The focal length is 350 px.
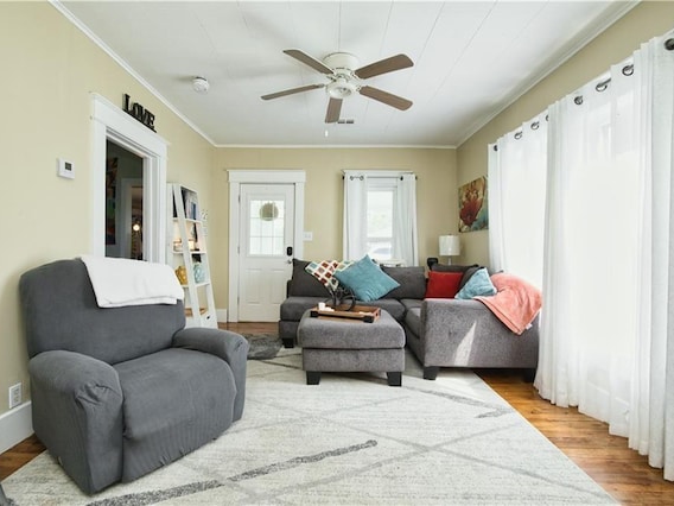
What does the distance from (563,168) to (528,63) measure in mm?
958

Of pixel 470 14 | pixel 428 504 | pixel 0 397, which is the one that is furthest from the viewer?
pixel 470 14

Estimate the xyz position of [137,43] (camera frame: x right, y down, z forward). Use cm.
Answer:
(-146, -153, 250)

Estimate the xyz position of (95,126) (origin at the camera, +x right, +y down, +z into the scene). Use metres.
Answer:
(-1.73, -0.90, 2.43)

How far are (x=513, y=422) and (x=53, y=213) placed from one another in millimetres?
3097

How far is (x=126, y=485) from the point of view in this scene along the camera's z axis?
148cm

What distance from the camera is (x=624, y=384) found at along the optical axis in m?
2.09

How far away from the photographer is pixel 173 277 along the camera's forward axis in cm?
240

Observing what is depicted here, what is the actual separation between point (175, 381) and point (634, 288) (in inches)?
97.6

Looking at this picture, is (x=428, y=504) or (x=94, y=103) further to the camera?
(x=94, y=103)

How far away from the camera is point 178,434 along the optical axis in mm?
1626

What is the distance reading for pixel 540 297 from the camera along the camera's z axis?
112 inches

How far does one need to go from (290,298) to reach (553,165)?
2.81m

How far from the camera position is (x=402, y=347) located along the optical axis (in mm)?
2745

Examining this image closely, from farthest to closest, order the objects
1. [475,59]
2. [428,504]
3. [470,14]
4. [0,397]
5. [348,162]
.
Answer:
1. [348,162]
2. [475,59]
3. [470,14]
4. [0,397]
5. [428,504]

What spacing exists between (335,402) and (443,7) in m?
2.61

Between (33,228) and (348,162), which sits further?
(348,162)

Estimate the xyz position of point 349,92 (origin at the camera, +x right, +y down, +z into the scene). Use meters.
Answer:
(0.09, -1.28, 2.81)

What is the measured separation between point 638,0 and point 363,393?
9.59 feet

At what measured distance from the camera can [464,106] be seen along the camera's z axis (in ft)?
12.2

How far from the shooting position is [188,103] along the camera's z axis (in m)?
3.59

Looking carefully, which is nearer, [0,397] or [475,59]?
[0,397]

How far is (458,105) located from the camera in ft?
12.1
